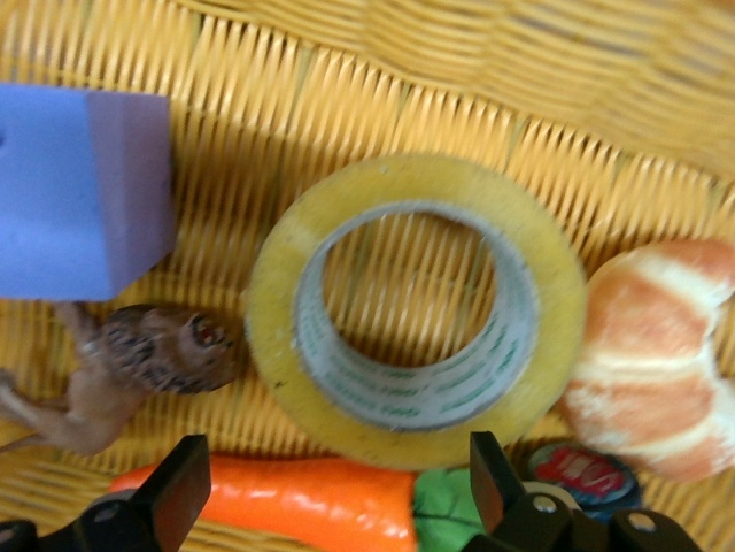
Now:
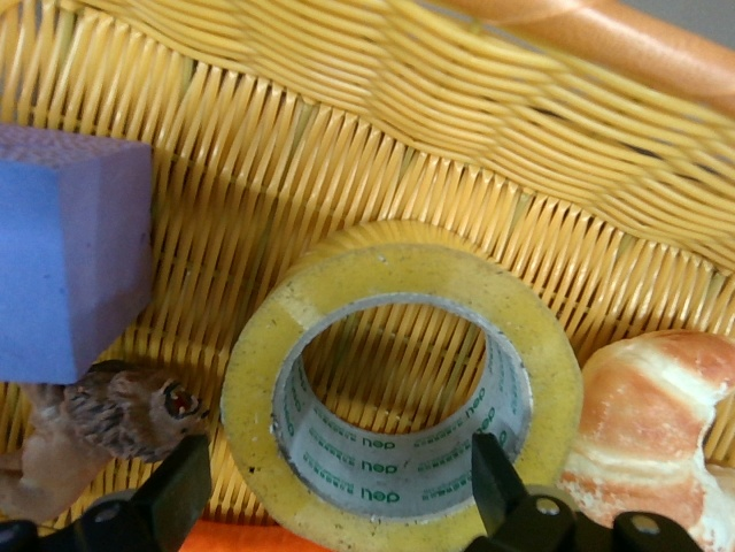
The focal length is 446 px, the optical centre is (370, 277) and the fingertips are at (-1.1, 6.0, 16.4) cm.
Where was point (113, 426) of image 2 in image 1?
[146, 358]
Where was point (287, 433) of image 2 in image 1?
[308, 350]
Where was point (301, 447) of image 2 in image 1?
[323, 367]
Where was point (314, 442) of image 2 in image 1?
[335, 367]
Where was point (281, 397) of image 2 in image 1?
[301, 314]
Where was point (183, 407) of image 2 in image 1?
[209, 337]
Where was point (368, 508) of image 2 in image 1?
[388, 422]
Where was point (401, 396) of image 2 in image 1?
[414, 332]
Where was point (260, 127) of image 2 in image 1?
[265, 73]
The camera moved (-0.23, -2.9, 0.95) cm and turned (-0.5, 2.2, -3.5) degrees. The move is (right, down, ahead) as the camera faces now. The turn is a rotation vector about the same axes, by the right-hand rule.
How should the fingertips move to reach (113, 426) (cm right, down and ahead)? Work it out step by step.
In image 1: (146, 358)
Lens distortion: small
With the camera's turn undone = (146, 358) rotated by (0.5, -2.2, 3.5) degrees = (120, 341)
Shift in y = 341 − 426 = -85 px
Pixels from centre = 341 − 277 = 64 px
Depth = (focal length × move down − pixels from centre × move ahead) ÷ shift = (446 × (-2.9) − 64 × 0.95) ÷ (-85) = (-1293.4 − 60.8) ÷ (-85) = -1354.2 ÷ (-85) = 15.9 cm
Right of the camera = (x − centre x) × depth ÷ focal length = (113 − 370) × 15.9 ÷ 446 = -9.2 cm
Down from the camera = (y − centre y) × depth ÷ focal length = (426 − 277) × 15.9 ÷ 446 = 5.3 cm
From the fingertips = (right, down, depth) − fingertips = (-9.2, 5.3, 15.9) − (-1.1, 6.0, 16.4) = (-8.1, -0.7, -0.5) cm
Is that point where the fingertips would close? no
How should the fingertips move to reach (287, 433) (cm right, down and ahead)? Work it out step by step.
In image 1: (308, 350)
Lens distortion: small
With the camera's turn undone = (308, 350) rotated by (0.5, -2.2, 3.5) degrees = (286, 342)
Shift in y = 342 − 433 = -91 px
Pixels from centre = 342 − 277 = 65 px
Depth = (focal length × move down − pixels from centre × move ahead) ÷ shift = (446 × (-2.9) − 65 × 0.95) ÷ (-91) = (-1293.4 − 61.75) ÷ (-91) = -1355.15 ÷ (-91) = 14.9 cm
Right of the camera = (x − centre x) × depth ÷ focal length = (287 − 370) × 14.9 ÷ 446 = -2.8 cm
Down from the camera = (y − centre y) × depth ÷ focal length = (433 − 277) × 14.9 ÷ 446 = 5.2 cm
From the fingertips = (right, down, depth) − fingertips = (-2.8, 5.2, 14.9) − (-1.1, 6.0, 16.4) = (-1.7, -0.8, -1.5) cm
Is that point where the fingertips would close? yes
